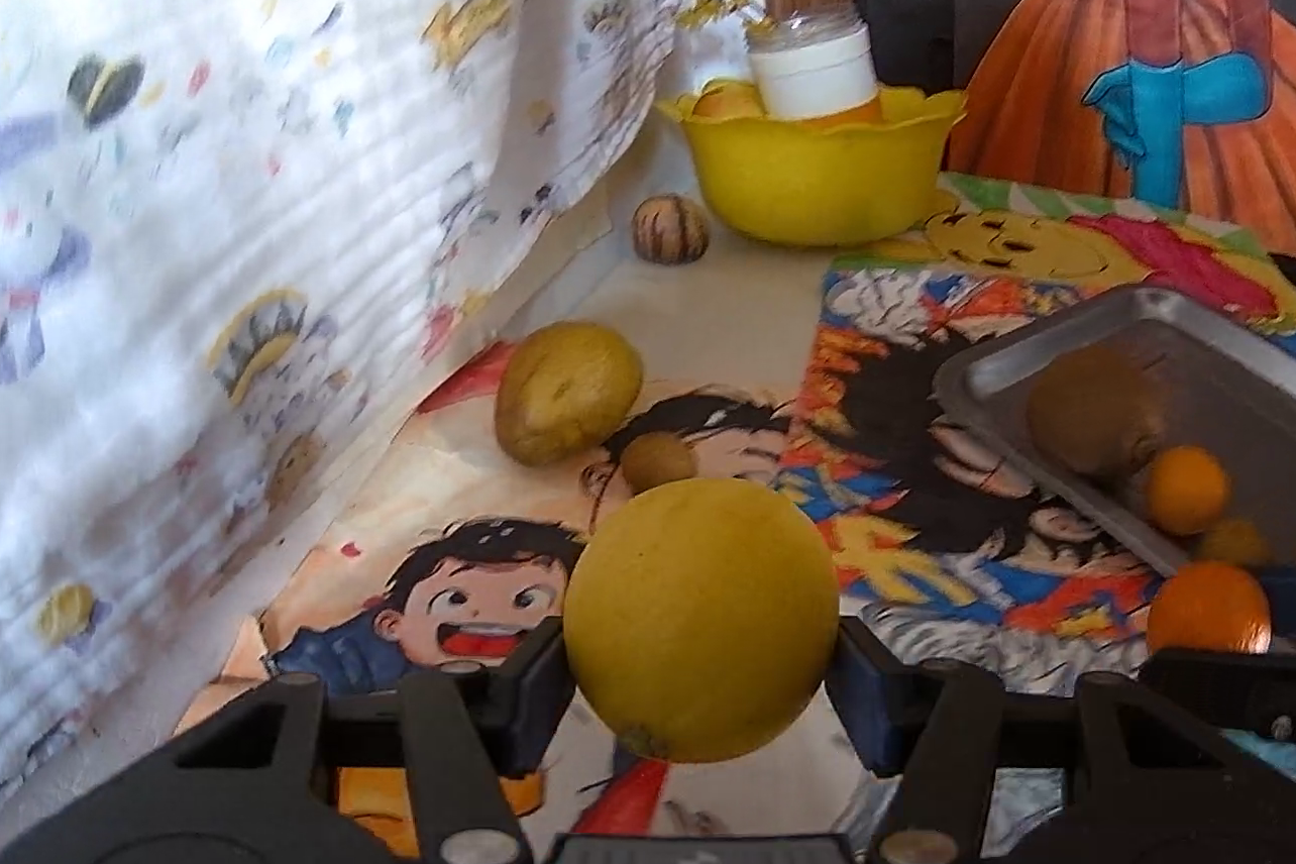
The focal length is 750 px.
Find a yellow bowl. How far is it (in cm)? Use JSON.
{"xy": [780, 181], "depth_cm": 44.8}
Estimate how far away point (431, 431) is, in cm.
30.5
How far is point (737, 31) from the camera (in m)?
0.580
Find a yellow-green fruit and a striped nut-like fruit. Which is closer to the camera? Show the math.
Yellow-green fruit: at (702, 605), depth ≈ 12.1 cm
Striped nut-like fruit: at (668, 226), depth ≈ 47.2 cm
Comparison: 12.1 < 47.2
Closer to the camera: yellow-green fruit
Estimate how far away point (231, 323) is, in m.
0.145
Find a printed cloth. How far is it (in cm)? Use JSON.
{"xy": [258, 54], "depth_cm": 13.3}
